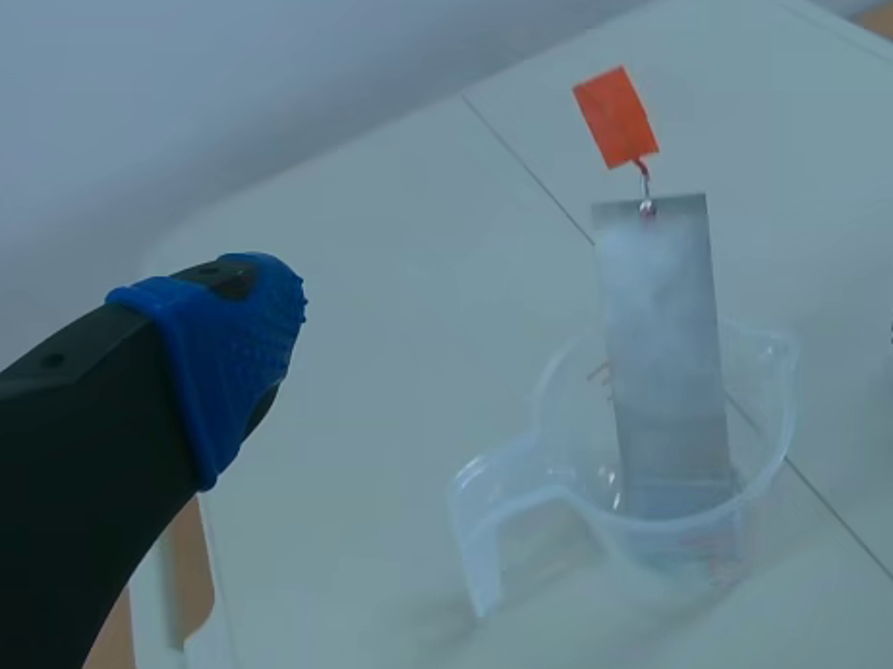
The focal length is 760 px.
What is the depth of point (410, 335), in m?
0.44
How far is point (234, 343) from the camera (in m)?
0.10
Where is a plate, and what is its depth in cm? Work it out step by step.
Position in the image: (660, 345)
Edges: (608, 361), (719, 351)
Apparent size = √((719 - 608)² + (361 - 351)²) = 111 px
Real size ≈ 4.3 cm
Distance from the camera = focal length × real size / apparent size = 760 × 4.3 / 111 = 29.4 cm
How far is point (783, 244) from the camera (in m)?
0.43
